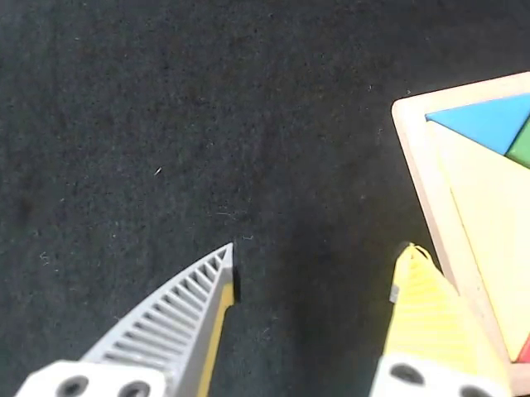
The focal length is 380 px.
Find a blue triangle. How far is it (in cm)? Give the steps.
Location: (492, 123)
Edge pixels: (477, 103), (486, 146)
Apparent span = √((486 − 477)² + (146 − 103)²) = 44 px
Physical span ≈ 2.0 cm
Distance = focal length × physical span ÷ apparent span = 380 × 2.0 ÷ 44 = 17.3 cm
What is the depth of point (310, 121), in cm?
17.4
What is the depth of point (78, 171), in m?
0.182
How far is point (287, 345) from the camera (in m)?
0.152
